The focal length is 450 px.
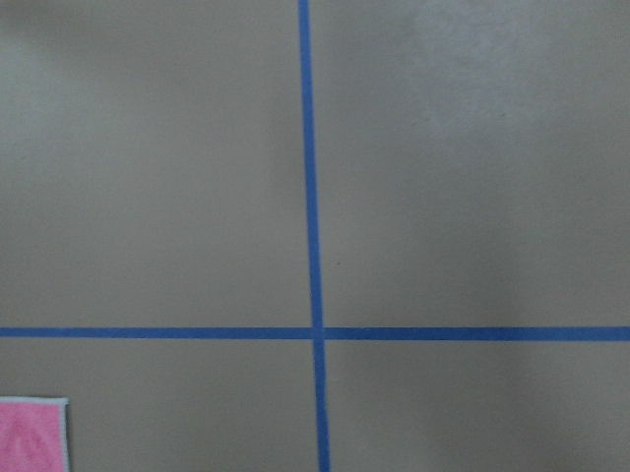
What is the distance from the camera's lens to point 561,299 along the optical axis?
0.314 meters

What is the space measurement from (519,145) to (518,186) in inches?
1.19

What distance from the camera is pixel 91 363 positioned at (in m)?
0.458

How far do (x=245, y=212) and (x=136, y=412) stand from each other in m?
0.221

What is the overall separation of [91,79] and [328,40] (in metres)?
0.269

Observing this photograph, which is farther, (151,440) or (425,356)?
(151,440)

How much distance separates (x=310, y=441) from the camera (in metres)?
0.372

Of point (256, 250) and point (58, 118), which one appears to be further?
point (58, 118)

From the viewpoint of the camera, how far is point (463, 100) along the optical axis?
345mm

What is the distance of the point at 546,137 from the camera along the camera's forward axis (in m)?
0.323

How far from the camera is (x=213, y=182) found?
16.59 inches

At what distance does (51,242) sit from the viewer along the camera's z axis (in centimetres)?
48.9

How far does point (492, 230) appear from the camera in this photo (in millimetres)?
332

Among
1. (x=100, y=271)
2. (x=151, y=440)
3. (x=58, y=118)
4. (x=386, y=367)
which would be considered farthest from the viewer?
(x=58, y=118)

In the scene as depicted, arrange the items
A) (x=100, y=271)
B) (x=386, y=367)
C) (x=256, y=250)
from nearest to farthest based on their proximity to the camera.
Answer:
(x=386, y=367) → (x=256, y=250) → (x=100, y=271)

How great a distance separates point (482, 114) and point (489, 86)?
0.022m

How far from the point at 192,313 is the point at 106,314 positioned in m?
0.102

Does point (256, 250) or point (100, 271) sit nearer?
point (256, 250)

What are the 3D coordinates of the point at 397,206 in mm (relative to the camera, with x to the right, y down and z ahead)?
(65, -22, 359)

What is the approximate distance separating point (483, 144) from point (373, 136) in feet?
0.279

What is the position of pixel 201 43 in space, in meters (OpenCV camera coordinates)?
(-0.109, -0.183, 0.434)

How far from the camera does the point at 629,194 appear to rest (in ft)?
0.994

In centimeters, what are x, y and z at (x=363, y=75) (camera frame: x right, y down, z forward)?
(4.0, -13.2, 37.6)
